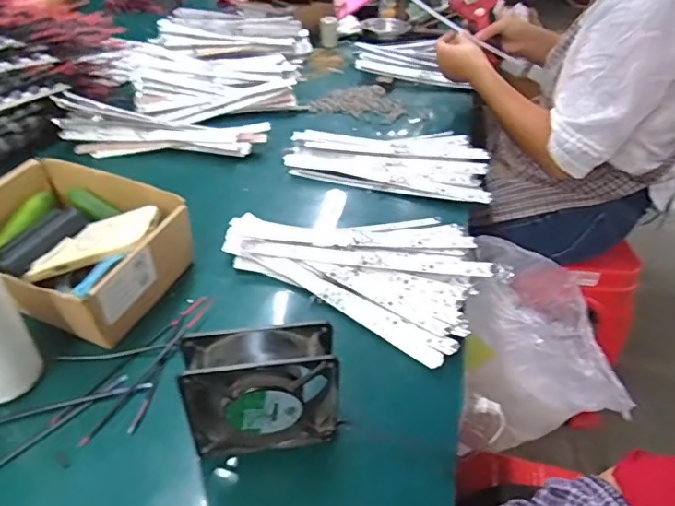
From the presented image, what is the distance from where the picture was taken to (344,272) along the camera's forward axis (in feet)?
1.943

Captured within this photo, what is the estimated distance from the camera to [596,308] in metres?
1.079

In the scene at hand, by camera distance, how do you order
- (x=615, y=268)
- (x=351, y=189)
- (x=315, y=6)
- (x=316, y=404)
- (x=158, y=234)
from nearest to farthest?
1. (x=316, y=404)
2. (x=158, y=234)
3. (x=351, y=189)
4. (x=615, y=268)
5. (x=315, y=6)

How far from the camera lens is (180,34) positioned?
1092 millimetres

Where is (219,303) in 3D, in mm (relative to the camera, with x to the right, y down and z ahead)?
(-131, 56, 577)

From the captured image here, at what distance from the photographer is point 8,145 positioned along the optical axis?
0.792m

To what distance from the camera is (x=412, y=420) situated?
1.574 ft

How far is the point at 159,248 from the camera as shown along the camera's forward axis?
55.5 cm

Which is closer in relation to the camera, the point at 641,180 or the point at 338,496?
the point at 338,496

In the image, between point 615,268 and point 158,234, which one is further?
point 615,268

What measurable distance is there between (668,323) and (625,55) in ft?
3.310

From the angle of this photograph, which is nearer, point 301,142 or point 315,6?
point 301,142

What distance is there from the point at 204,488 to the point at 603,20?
2.669 ft

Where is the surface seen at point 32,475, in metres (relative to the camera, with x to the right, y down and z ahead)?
(-0.252, 0.184, 0.428)

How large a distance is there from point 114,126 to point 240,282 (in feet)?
1.310

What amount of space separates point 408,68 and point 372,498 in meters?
0.933

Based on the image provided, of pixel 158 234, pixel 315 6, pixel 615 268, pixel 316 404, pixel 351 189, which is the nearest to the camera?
pixel 316 404

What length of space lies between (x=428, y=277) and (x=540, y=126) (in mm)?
464

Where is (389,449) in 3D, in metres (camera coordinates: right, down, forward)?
(0.045, 0.170, 0.455)

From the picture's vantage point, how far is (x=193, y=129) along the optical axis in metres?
0.837

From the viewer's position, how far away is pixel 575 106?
0.816 m

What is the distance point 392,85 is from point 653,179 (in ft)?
1.661

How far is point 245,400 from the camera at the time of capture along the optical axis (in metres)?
0.403
